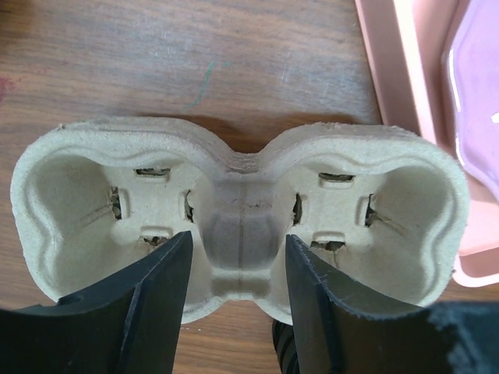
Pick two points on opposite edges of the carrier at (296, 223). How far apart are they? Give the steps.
Actual size: about 20.6 cm
Edge pixels: (14, 215), (464, 229)
Size in the image = sqrt((464 - 14)^2 + (229 - 215)^2) = 450 px
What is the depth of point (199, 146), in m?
0.129
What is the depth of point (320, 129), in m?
0.142
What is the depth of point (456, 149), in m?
0.164
